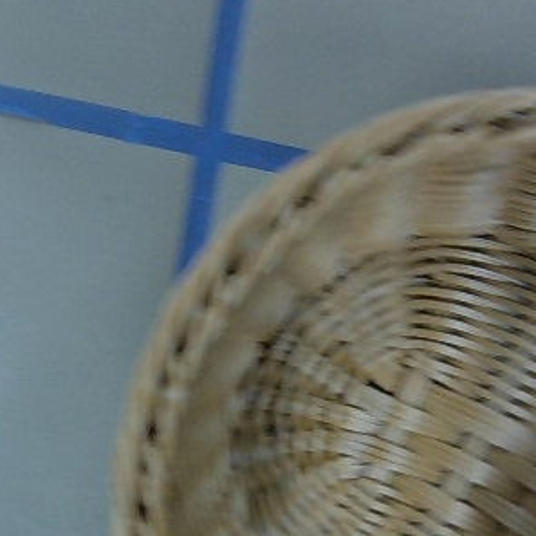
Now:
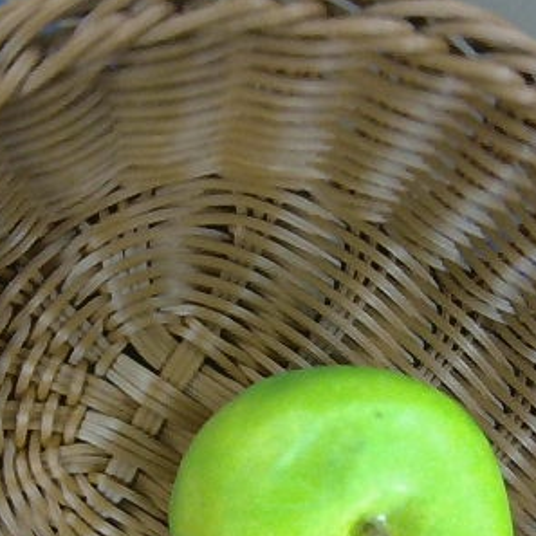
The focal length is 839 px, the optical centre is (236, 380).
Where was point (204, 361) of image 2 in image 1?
[430, 382]
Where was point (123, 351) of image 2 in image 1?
[366, 383]
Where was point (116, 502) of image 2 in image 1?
[377, 497]
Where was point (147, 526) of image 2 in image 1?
[403, 512]
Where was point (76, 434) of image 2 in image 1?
[340, 450]
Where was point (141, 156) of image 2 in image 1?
[362, 242]
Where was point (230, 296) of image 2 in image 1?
[442, 327]
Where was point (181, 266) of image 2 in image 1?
[400, 311]
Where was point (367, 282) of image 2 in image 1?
out of view
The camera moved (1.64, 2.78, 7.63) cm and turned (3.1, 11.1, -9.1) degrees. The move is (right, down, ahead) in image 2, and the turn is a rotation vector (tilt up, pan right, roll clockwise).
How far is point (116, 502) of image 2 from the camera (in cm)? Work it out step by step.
In image 1: (377, 497)
Lens distortion: small
With the camera's turn undone = (377, 497) rotated by (-3.1, -11.1, 9.1) degrees = (191, 550)
Disparity in x = 191 - 116 = 75 px
Pixels from centre = 191 - 236 = -45 px
Depth = (focal length * move right - pixels from centre * move ahead) / disparity = (839 * 1.64 - (-45) * 7.63) / 75 = (1375.96 - (-343.35)) / 75 = 1719.31 / 75 = 22.9 cm
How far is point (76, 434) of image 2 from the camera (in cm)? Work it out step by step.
In image 1: (340, 450)
Lens distortion: small
With the camera's turn undone = (340, 450) rotated by (-3.1, -11.1, 9.1) degrees = (162, 498)
Disparity in x = 162 - 76 = 86 px
Pixels from centre = 162 - 236 = -74 px
Depth = (focal length * move right - pixels from centre * move ahead) / disparity = (839 * 1.64 - (-74) * 7.63) / 86 = (1375.96 - (-564.62)) / 86 = 1940.58 / 86 = 22.6 cm
